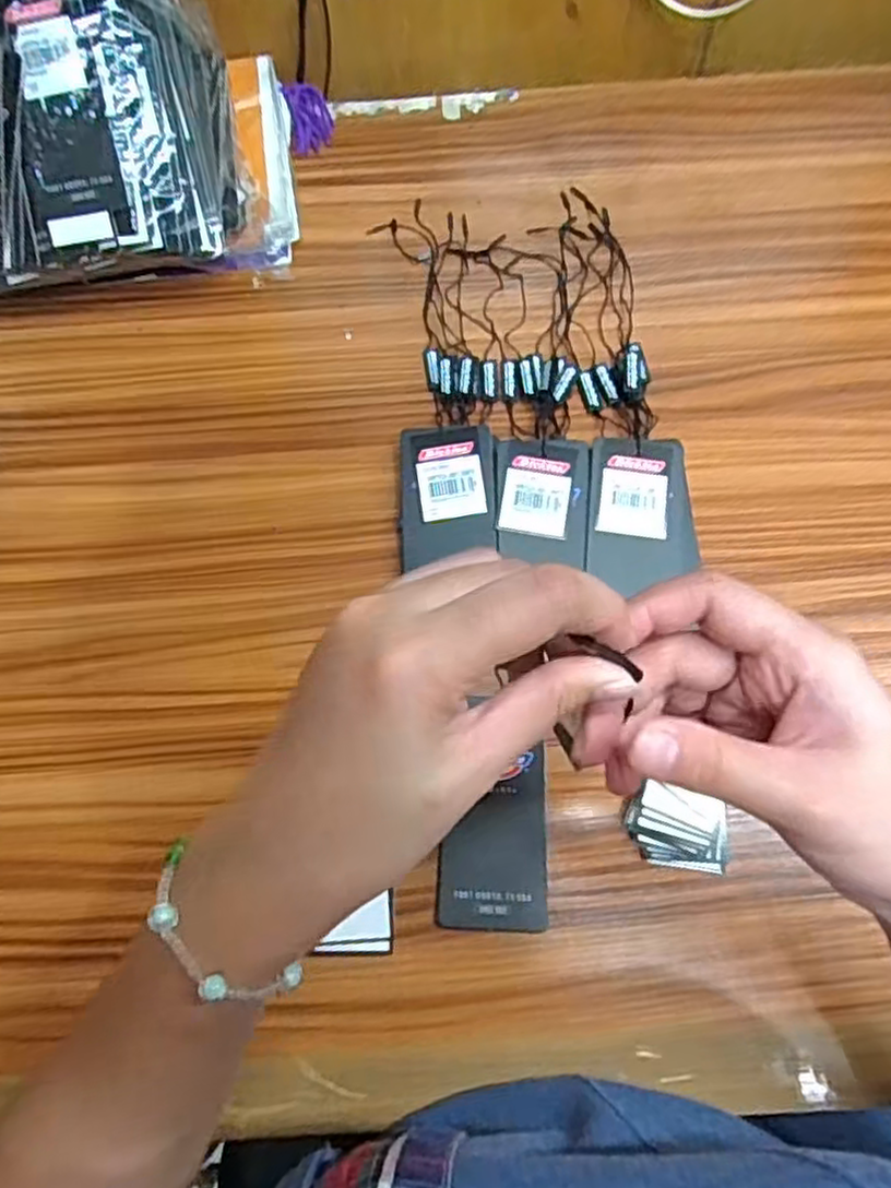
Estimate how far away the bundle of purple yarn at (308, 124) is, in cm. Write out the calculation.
Endpoints: (299, 82), (310, 155)
Real span ≈ 5.0 cm
Span in the image = √((310 - 299)² + (155 - 82)²) = 74 px
Focal length ≈ 770 px
Distance = focal length × real span / span in the image = 770 × 5.0 / 74 = 52.0 cm
